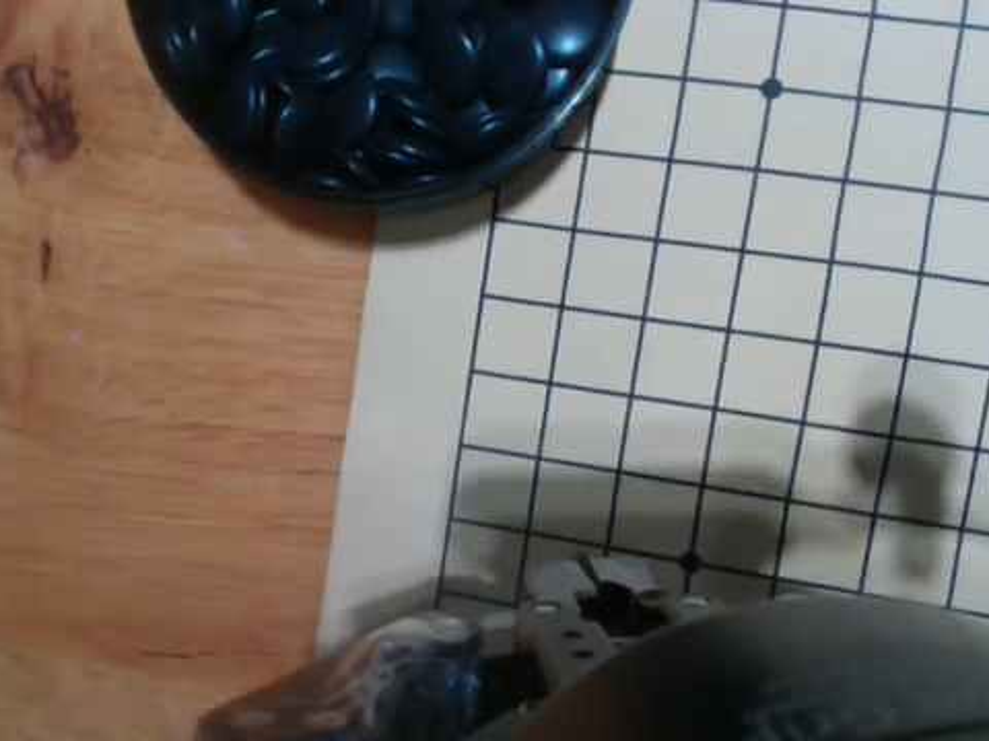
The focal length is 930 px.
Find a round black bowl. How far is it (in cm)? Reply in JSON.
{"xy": [456, 114], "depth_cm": 23.1}
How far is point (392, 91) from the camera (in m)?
0.23
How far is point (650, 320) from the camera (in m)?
0.26
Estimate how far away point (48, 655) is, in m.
0.29
